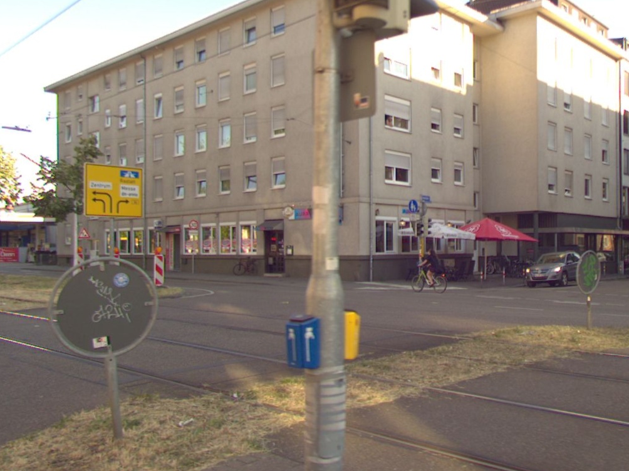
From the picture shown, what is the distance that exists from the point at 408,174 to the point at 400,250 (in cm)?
393

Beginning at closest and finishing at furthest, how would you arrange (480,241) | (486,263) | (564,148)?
1. (486,263)
2. (480,241)
3. (564,148)

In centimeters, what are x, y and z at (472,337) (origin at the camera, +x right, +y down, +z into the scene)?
(243, 153, 938)

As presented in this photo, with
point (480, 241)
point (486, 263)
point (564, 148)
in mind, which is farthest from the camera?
point (564, 148)

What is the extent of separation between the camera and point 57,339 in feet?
34.7

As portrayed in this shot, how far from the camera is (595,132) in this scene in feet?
135

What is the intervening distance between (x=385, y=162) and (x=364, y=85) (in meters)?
28.9

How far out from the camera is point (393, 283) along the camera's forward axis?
31.0m

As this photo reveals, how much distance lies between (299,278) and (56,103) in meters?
33.5

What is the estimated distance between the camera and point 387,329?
1050 cm

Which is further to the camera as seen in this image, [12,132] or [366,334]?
[12,132]

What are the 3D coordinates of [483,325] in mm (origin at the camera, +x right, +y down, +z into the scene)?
(3180, 1648, 11411)

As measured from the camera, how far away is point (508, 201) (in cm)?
3683

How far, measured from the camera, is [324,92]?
8.88ft

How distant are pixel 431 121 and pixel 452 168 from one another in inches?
115

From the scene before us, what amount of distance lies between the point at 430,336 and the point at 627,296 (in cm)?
1593

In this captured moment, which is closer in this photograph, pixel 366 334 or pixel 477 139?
pixel 366 334

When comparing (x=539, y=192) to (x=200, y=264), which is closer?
(x=539, y=192)

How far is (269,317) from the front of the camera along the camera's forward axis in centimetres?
1349

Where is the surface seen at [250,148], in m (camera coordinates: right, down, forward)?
(-3.44, -4.76, 35.98)

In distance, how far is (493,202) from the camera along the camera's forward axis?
3761 cm

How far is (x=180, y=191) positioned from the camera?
43.7 m

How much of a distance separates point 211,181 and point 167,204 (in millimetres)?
5184
